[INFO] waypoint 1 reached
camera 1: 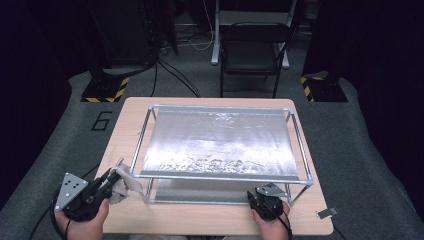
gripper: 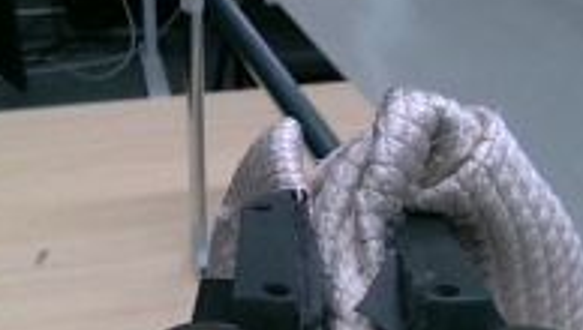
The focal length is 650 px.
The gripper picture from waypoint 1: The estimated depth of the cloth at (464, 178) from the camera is 10 centimetres.
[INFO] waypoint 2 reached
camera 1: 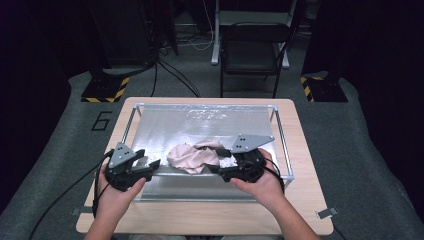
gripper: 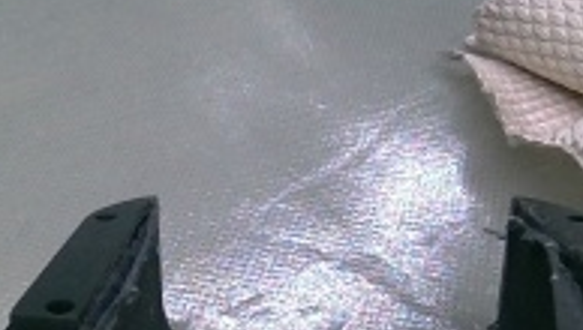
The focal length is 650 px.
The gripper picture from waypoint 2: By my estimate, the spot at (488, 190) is 14 centimetres from the camera.
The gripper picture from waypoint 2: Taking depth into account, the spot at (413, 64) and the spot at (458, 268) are 7 centimetres apart.
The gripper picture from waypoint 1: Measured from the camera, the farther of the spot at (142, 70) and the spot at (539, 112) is the spot at (142, 70).
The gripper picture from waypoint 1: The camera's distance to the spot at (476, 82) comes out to 25 centimetres.
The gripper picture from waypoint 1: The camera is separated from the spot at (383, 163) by 11 centimetres.
